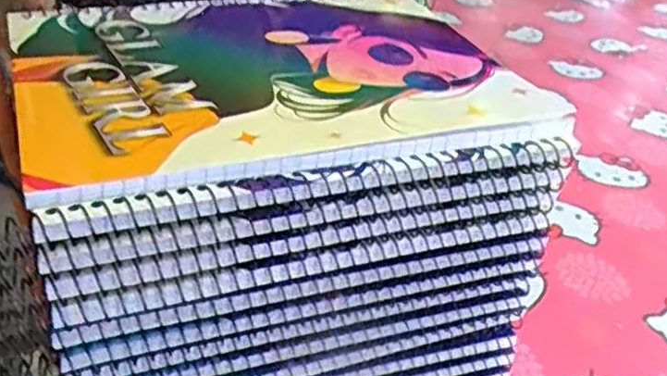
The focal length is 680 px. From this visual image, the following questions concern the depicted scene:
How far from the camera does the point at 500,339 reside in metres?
0.32

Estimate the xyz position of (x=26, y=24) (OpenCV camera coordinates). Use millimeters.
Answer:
(-128, -68, 281)

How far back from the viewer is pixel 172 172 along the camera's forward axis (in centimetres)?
20.5

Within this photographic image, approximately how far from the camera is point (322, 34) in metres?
0.31

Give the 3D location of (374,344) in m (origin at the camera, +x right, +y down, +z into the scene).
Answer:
(0.017, 0.066, 0.286)

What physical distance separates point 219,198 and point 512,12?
118.0 centimetres

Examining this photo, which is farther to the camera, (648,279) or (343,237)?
(648,279)

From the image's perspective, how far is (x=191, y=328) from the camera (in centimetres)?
23.9

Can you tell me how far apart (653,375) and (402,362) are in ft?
1.09

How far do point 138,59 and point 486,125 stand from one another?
0.14 meters

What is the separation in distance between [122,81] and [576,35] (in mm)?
1085

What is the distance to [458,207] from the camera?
0.850 ft

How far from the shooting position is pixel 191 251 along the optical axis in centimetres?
21.7

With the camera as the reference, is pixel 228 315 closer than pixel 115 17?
Yes

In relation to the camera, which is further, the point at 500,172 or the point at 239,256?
the point at 500,172

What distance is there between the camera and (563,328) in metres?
0.57

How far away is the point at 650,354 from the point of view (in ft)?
1.83

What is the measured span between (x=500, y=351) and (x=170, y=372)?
0.15 m

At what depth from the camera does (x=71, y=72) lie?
0.852 feet

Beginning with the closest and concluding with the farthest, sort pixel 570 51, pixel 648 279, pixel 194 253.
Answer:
pixel 194 253 < pixel 648 279 < pixel 570 51

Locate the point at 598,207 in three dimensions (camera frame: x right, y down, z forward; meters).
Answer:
(0.282, 0.021, 0.730)

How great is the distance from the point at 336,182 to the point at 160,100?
0.239ft

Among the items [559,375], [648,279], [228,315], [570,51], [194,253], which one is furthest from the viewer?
[570,51]
